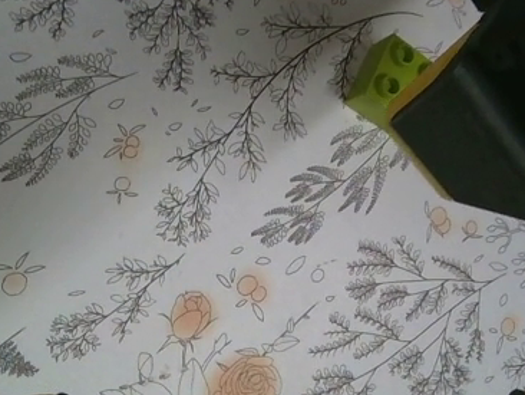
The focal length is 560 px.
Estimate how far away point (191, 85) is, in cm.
22.5
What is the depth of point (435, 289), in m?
0.265
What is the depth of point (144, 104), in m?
0.217
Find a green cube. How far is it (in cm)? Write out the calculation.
Pixel: (393, 62)
Opposite edges: (362, 114), (406, 45)
Apparent span = sqrt((406 - 362)^2 + (114 - 45)^2) = 82 px
True span: about 3.4 cm
Distance from the camera = focal length * true span / apparent span = 560 * 3.4 / 82 = 23.2 cm
